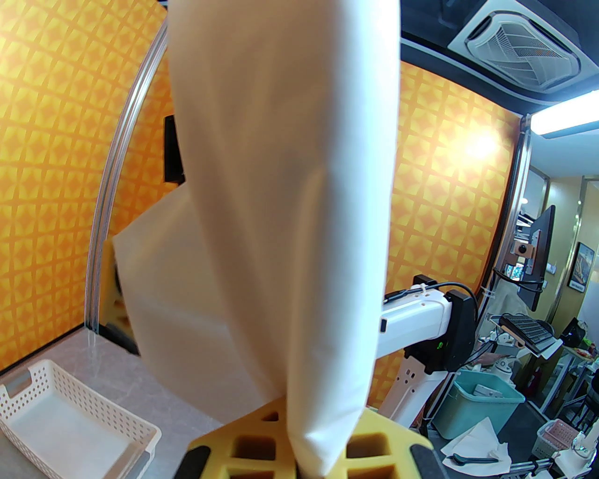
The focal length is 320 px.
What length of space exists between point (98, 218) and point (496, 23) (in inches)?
92.22

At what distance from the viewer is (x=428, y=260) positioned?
2.248 feet

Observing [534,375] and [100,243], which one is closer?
[100,243]

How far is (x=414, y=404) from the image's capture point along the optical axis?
1.242 feet

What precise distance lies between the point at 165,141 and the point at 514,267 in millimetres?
767

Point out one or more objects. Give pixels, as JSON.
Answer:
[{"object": "napkin", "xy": [281, 234]}]

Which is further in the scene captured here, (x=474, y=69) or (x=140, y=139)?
(x=474, y=69)

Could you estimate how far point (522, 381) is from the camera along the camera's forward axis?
2.148 metres

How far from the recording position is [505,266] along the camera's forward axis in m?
0.640

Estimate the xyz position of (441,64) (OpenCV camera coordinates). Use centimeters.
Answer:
(106.3, -139.6, 187.8)

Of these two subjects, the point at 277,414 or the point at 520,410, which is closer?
the point at 277,414

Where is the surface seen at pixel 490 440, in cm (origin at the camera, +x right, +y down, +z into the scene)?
(52.3, 52.9, 60.8)

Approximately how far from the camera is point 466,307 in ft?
1.104

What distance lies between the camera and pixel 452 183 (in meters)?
0.657

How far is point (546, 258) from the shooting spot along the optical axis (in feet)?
1.557

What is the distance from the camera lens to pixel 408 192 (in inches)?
26.40

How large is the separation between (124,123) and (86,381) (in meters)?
0.640

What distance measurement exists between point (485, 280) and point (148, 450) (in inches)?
30.58
